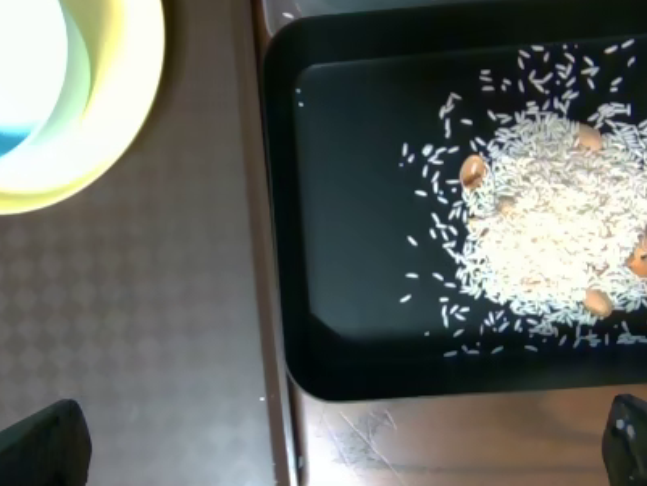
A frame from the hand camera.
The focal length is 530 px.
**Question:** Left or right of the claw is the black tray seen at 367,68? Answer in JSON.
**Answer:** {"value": "right"}

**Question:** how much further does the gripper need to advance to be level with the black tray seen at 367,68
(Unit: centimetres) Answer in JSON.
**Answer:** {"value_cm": 23.2}

